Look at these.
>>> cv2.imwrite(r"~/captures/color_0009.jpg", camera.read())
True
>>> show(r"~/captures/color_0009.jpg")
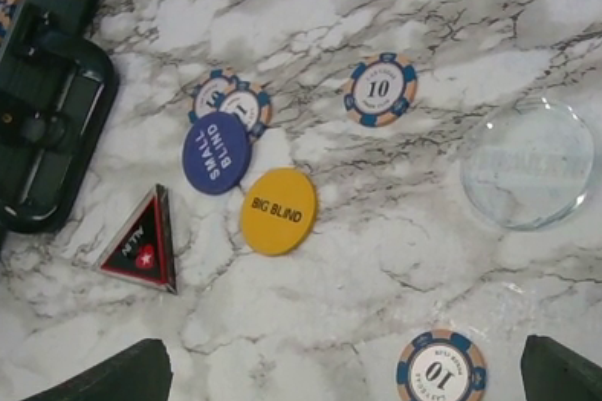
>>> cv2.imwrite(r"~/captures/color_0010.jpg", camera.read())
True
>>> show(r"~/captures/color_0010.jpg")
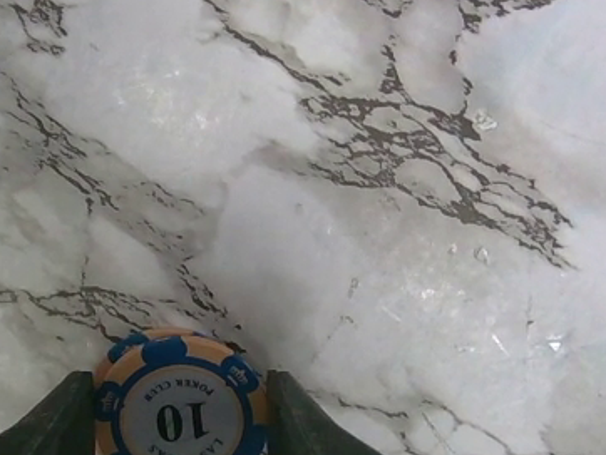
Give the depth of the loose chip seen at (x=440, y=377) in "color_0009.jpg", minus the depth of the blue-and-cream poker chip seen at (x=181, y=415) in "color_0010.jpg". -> 109 mm
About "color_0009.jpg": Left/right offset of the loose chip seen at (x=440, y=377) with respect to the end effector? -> 37 mm to the right
